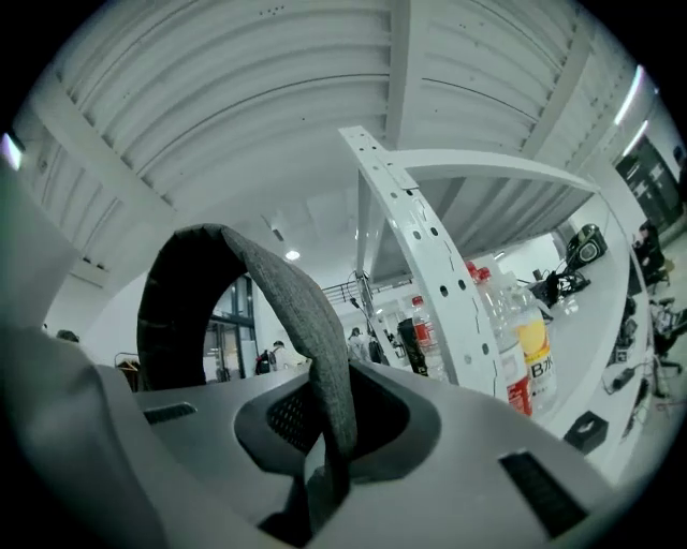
How far from the camera would you say the point at column 394, row 157 is? (Unit: millimeters) Roughly is fine. Just the number.
=> 209
How far away does the point at column 259, row 148 sit from the point where this was shot? (Unit: millimeters) Roughly is fine. Just the number.
=> 829
What's the range from the camera to the point at column 449, row 325? (Unit: millimeters) Roughly is fine. Just the number.
=> 121
For this image, determine the depth of the point at column 429, row 225. (Unit: millimeters) Roughly is fine. Just the number.
=> 157
The point at column 400, row 146 is how far from the camera? (Unit: millimeters) Roughly is fine. Just the number.
=> 942
Can you estimate how far the point at column 400, row 146 is from the point at column 429, row 225? (Unit: millimeters) Roughly is fine. Just the number.
=> 1211
How far does the point at column 441, row 230 lie from the point of view of this shot? (Unit: millimeters) Roughly is fine. Just the number.
=> 154
